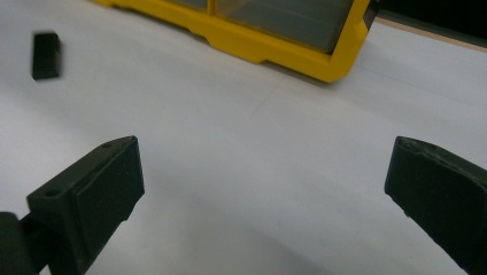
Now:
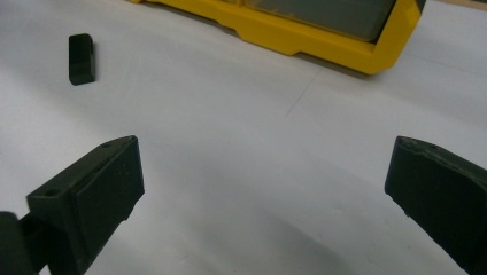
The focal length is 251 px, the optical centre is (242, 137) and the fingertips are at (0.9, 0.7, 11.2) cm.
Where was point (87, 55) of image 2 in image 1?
[52, 52]
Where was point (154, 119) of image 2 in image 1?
[121, 118]
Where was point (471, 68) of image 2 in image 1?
[412, 82]
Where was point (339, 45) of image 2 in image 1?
[300, 54]
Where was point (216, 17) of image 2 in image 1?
[187, 25]
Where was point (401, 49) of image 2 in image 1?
[353, 60]
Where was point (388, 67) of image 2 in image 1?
[343, 75]
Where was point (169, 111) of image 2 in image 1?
[137, 111]
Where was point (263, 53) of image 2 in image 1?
[232, 60]
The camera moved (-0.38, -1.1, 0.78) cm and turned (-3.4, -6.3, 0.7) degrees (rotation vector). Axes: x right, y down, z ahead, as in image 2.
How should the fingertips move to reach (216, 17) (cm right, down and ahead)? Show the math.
Match in image 1: (187, 25)
Lens distortion: small
Without the rotation = (187, 25) rotated by (3.4, 6.3, -0.7) degrees = (213, 9)
Parallax in y = 9 - 17 = -8 px, too small to triangulate
Depth by eye ≈ 23.2 cm
Right of the camera = (x - centre x) · depth / focal length = (216 - 242) · 23.2 / 251 = -2.4 cm
Down from the camera = (y - centre y) · depth / focal length = (17 - 137) · 23.2 / 251 = -11.1 cm
From the fingertips = (right, down, depth) - fingertips = (-2.4, -11.1, 23.2) - (0.9, 0.7, 11.2) = (-3.3, -11.8, 12.0) cm
Between the fingers? no
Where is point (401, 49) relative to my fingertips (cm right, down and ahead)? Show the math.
Match in image 1: (353, 60)
Lens distortion: small
Without the rotation = (353, 60) rotated by (3.4, 6.3, -0.7) degrees = (390, 37)
Parallax in y = 37 - 49 = -12 px
Pixels from centre = 37 - 137 = -100 px
Depth = (focal length · move down - pixels from centre · move ahead) / parallax = (251 · (-1.1) - (-100) · 0.78) / (-12) = (-276.1 - (-78)) / (-12) = -198.1 / (-12) = 16.5 cm
Right of the camera = (x - centre x) · depth / focal length = (401 - 242) · 16.5 / 251 = 10.5 cm
Down from the camera = (y - centre y) · depth / focal length = (49 - 137) · 16.5 / 251 = -5.8 cm
From the fingertips = (right, down, depth) - fingertips = (10.5, -5.8, 16.5) - (0.9, 0.7, 11.2) = (9.6, -6.5, 5.3) cm
Between the fingers? no
